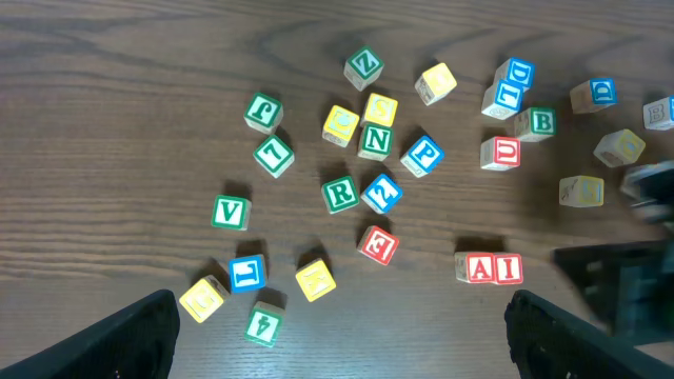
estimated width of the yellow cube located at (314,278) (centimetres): 3.0
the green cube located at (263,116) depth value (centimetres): 34.5
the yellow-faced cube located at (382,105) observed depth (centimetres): 35.9
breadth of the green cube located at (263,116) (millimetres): 34
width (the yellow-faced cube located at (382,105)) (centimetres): 3.1
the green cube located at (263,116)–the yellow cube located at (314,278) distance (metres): 0.168
